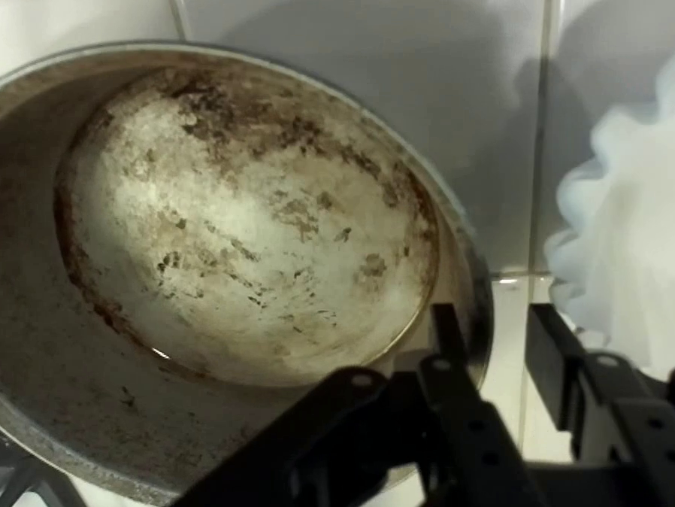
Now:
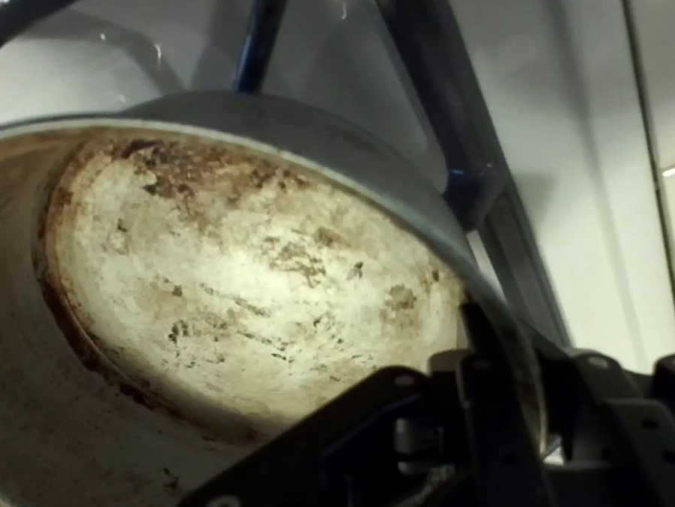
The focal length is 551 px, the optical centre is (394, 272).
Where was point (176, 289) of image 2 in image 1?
moved
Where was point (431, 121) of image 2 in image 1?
out of view
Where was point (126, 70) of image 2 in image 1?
out of view
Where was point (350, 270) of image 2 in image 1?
moved
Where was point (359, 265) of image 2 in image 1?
moved
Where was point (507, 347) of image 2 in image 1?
on the gripper
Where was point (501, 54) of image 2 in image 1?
out of view
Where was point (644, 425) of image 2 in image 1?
on the gripper
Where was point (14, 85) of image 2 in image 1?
out of view
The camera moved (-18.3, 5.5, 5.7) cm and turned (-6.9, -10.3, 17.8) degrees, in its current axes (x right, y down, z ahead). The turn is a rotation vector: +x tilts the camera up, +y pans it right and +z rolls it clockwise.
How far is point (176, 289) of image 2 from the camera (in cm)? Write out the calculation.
In image 1: it moved, so can't triangulate
Estimated depth ≈ 17.9 cm
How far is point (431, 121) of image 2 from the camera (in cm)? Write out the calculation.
In image 1: out of view, so can't triangulate
Estimated depth ≈ 17.7 cm
